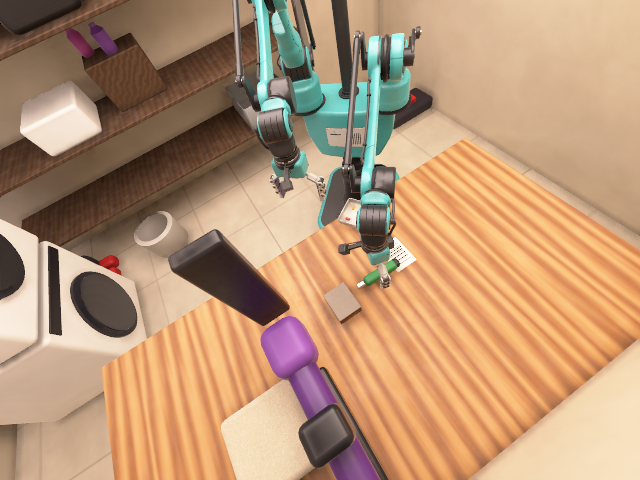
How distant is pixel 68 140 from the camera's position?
4.928 feet

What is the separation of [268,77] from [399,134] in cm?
190.4

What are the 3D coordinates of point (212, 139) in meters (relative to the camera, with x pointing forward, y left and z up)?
(2.073, 0.809, 0.756)

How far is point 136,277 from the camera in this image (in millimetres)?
2100

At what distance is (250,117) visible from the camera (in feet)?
6.328

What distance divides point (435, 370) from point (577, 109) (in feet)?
5.500

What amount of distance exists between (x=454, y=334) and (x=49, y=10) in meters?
2.024

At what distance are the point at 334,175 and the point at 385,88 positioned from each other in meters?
0.918

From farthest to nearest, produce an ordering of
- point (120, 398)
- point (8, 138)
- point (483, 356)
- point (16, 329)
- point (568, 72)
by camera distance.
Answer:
1. point (8, 138)
2. point (568, 72)
3. point (16, 329)
4. point (120, 398)
5. point (483, 356)

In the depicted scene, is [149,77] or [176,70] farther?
[176,70]

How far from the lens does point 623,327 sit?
0.728 metres

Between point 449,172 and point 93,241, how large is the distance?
2.799 metres

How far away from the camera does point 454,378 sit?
29.28 inches

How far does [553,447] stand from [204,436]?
32.98 inches

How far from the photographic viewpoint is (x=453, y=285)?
864 millimetres

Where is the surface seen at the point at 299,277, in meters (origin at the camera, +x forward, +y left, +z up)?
(0.978, 0.073, -0.133)

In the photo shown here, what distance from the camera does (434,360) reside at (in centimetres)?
77.3

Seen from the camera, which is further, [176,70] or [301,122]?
[301,122]

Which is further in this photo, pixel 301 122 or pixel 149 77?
pixel 301 122

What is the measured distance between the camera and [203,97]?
6.855 ft

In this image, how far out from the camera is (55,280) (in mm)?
1413

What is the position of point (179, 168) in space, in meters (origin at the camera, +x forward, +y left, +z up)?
(1.978, 1.009, 0.513)

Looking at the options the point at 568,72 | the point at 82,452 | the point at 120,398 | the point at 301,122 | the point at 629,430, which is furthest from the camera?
the point at 301,122
